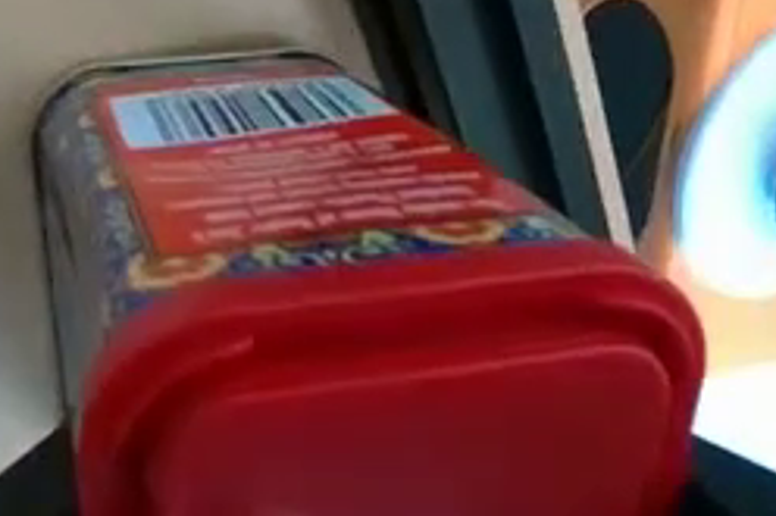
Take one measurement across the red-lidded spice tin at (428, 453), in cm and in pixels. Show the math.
True size: about 4.8 cm
Endpoints: (73, 453), (686, 453)
Size in pixels = 686 - 73 = 613 px
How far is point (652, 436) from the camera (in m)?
0.078
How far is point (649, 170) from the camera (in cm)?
104.4
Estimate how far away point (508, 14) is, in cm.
13.7
